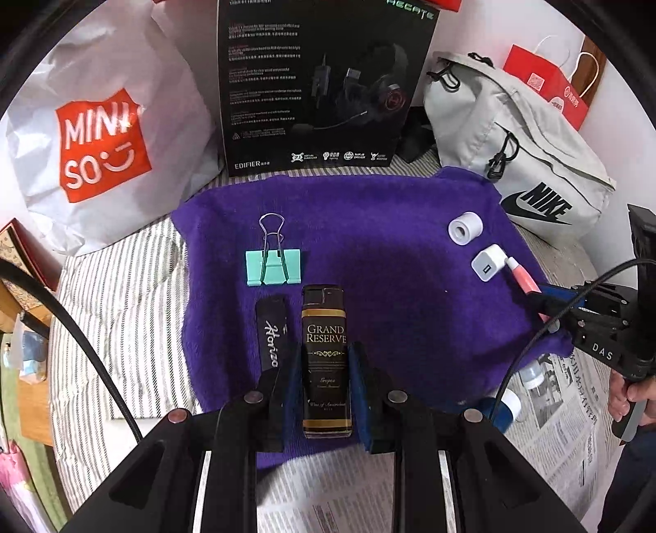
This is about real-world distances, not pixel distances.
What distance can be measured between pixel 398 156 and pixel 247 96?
241 millimetres

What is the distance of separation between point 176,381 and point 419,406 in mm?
163

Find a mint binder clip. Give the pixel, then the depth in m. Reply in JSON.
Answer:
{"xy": [272, 264], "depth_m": 0.185}

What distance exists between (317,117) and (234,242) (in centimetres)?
15.8

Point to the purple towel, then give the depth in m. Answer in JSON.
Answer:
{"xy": [390, 308], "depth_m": 0.194}

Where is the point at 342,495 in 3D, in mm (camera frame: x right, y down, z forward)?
(12, 141, 125)

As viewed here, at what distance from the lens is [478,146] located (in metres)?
0.230

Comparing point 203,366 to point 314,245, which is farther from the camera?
point 314,245

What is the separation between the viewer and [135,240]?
0.668 ft

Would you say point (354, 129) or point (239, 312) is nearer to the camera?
point (239, 312)

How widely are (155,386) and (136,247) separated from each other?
5.58 inches

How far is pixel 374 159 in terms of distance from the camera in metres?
0.292

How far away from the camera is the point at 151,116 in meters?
0.110

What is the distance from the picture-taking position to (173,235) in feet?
0.697

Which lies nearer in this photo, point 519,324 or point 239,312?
point 239,312

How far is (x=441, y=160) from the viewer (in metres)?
0.314

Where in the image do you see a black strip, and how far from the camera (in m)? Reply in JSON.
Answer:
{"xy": [271, 332], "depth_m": 0.162}

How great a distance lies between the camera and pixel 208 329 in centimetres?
14.1

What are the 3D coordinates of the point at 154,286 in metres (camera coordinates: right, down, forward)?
(-0.149, 0.001, 0.185)

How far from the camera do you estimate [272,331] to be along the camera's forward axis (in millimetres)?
163

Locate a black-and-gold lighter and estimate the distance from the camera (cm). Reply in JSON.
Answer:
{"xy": [326, 361], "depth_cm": 11.6}
